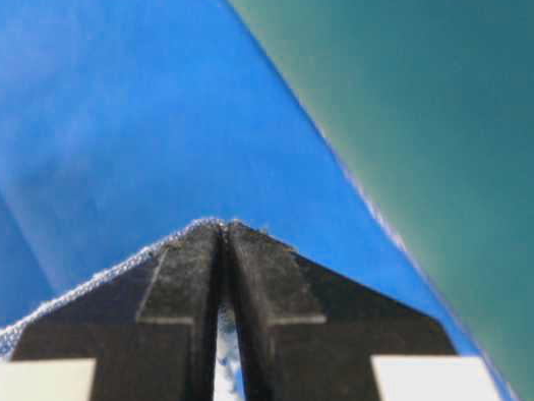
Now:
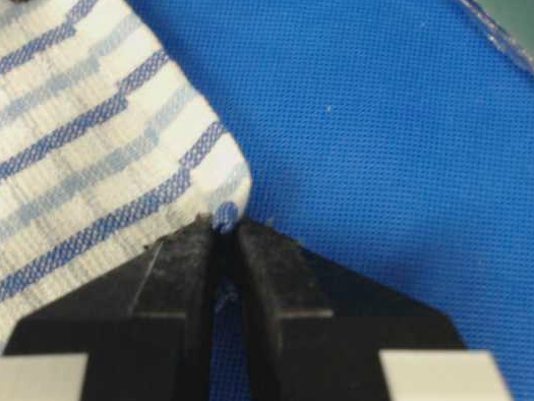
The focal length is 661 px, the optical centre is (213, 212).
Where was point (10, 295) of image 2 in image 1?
moved
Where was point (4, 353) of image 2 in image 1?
on the gripper
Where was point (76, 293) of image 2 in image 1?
on the gripper
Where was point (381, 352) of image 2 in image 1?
on the gripper
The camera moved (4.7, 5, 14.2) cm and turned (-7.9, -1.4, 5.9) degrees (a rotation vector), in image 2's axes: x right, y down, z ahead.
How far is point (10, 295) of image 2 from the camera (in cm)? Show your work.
Same point in image 1: it moved, so can't triangulate
Depth ≈ 9.9 cm
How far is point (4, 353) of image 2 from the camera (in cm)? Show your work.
Same point in image 1: it moves with the camera, so can't triangulate
Depth ≈ 7.9 cm
